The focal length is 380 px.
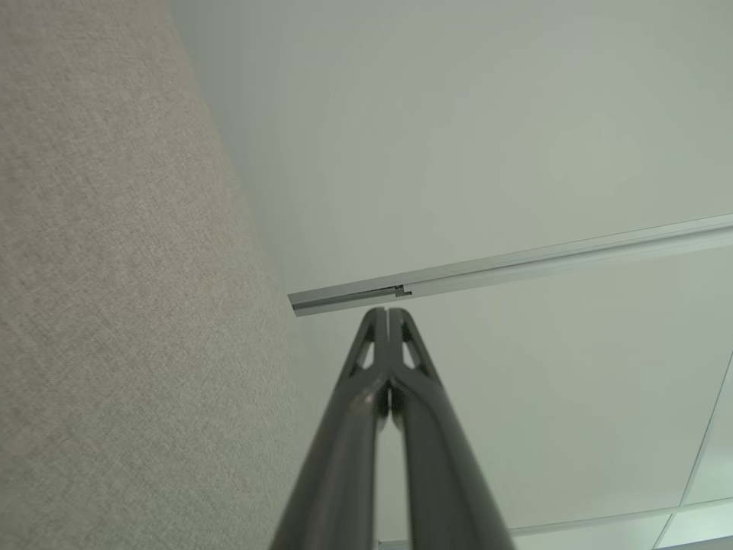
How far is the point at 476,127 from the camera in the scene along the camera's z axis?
470mm

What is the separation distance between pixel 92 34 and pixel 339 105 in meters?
0.332

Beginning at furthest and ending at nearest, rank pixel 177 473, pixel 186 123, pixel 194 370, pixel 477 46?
pixel 477 46 → pixel 186 123 → pixel 194 370 → pixel 177 473

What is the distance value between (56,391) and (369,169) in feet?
1.422

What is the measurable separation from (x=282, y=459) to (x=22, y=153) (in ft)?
0.864

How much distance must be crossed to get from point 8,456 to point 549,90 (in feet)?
1.771

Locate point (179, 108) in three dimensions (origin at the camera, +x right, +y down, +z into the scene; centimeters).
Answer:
(-12.2, -10.9, 25.3)

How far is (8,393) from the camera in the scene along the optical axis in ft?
0.430

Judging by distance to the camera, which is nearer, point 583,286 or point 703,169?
point 703,169

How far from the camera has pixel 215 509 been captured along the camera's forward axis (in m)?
0.222

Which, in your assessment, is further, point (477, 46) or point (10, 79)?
point (477, 46)

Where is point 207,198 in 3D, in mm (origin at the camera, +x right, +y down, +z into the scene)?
(-109, -52, 266)

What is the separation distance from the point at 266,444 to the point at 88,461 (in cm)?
14.8

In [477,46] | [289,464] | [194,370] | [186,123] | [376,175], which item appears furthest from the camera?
[376,175]

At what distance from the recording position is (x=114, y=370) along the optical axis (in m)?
0.172

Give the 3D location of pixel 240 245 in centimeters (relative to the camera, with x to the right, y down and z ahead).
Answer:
(-9.7, -2.2, 30.2)

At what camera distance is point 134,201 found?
0.649 ft

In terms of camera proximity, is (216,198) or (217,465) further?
(216,198)

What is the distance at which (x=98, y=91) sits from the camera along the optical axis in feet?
0.610

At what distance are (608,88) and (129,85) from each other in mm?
494

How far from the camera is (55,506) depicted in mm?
140

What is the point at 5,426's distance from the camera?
12.9 cm

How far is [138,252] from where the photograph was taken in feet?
0.645
